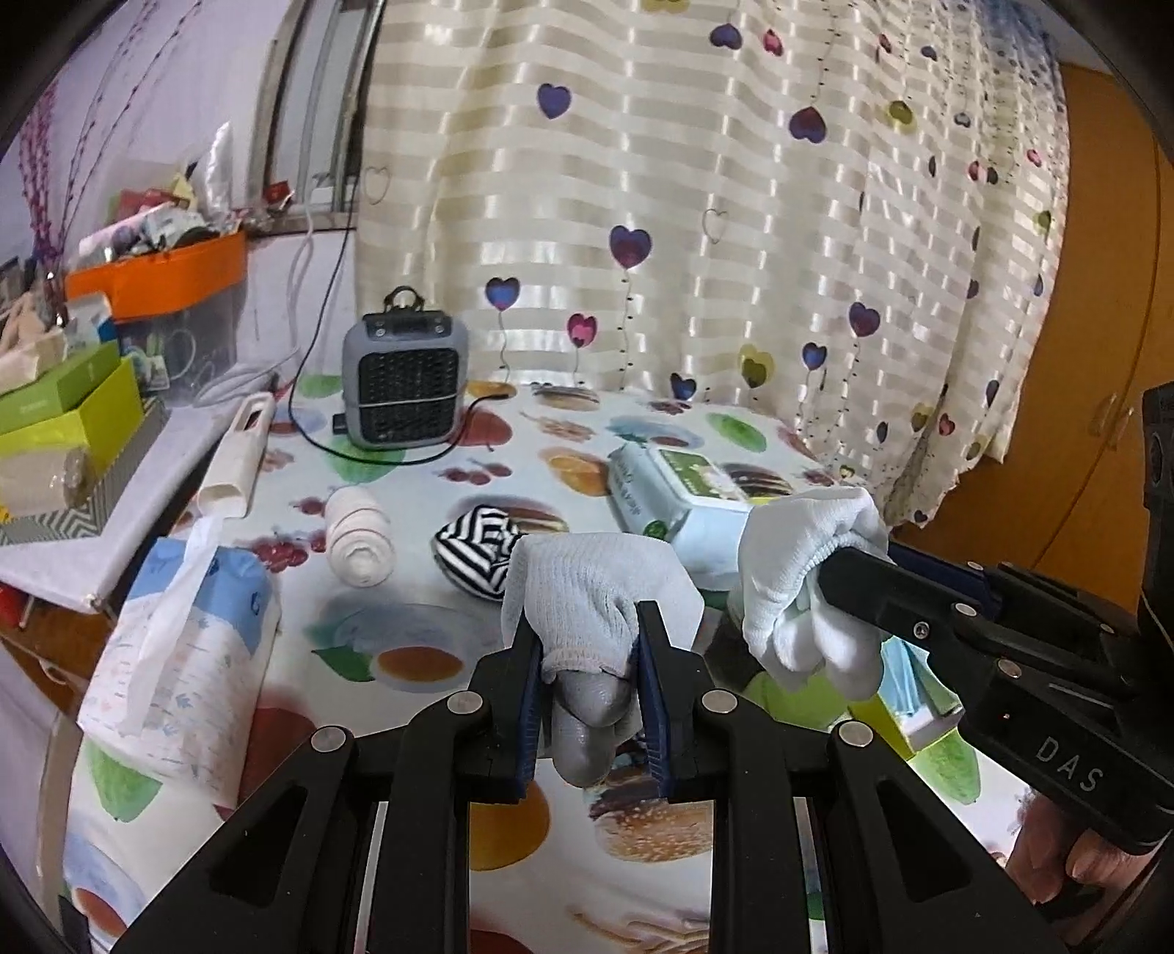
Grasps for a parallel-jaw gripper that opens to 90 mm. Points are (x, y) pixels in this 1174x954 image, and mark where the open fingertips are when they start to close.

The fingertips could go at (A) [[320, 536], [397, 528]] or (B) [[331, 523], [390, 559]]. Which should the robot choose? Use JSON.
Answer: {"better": "A", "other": "too_narrow"}

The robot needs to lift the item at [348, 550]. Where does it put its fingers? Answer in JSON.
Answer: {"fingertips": [[315, 547], [404, 534]]}

